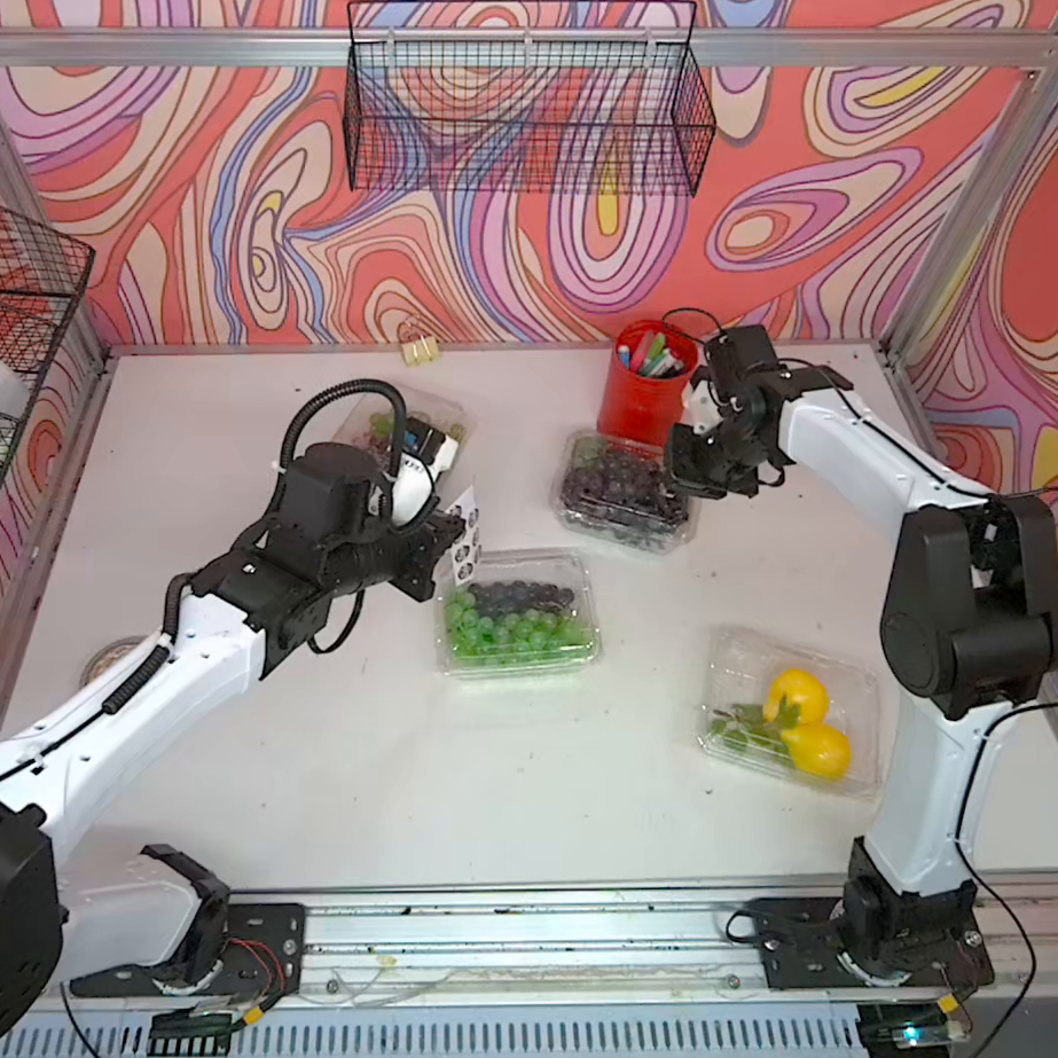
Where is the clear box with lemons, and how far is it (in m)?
(762, 710), 0.849 m
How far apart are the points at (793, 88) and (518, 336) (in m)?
0.488
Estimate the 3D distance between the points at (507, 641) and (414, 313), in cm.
53.0
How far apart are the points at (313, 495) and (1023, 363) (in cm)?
87.8
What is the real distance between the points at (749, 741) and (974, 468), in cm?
51.2
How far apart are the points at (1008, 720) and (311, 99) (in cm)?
89.4
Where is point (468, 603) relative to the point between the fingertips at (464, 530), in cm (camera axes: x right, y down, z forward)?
0.4, 9.5, 12.0
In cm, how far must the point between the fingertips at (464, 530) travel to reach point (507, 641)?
15.6
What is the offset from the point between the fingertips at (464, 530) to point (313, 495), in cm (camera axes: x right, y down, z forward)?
-11.1, -4.9, -19.8
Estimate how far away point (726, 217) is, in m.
1.108
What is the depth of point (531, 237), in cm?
113.9
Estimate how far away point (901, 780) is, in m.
0.622
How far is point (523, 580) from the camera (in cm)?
95.9
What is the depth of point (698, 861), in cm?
81.0
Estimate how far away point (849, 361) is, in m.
1.222
